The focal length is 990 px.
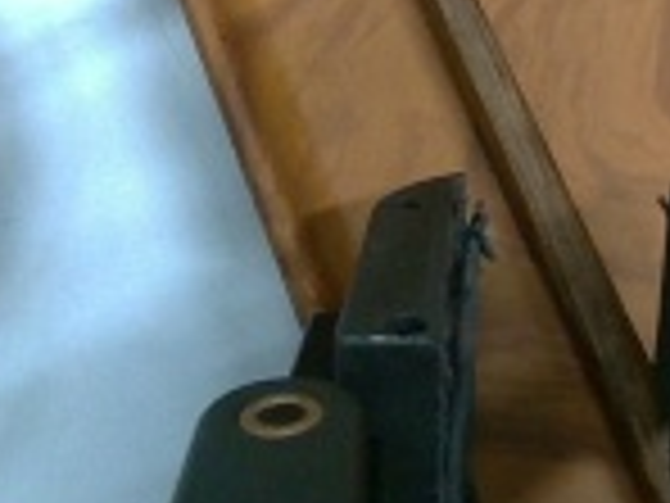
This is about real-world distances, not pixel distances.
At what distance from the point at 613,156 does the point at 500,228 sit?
0.057ft

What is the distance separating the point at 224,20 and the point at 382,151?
0.078 ft

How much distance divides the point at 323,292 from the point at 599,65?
1.81 inches

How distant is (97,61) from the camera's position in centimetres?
12.3

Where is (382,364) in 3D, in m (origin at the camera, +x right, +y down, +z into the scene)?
(0.004, 0.008, 0.073)

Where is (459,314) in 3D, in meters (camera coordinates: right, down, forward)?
(0.011, 0.005, 0.081)

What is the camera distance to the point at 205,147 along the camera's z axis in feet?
0.394

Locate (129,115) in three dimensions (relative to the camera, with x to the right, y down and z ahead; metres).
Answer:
(-0.024, -0.016, 0.121)

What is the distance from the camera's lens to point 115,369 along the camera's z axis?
113mm

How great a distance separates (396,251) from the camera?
83mm

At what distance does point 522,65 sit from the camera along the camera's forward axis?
121 millimetres

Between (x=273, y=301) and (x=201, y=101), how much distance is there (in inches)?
1.03

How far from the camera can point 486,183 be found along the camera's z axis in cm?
11.7

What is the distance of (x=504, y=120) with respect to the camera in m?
0.117

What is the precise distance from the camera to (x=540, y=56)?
12.1 cm

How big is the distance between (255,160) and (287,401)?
0.044 meters

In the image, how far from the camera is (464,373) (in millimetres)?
81
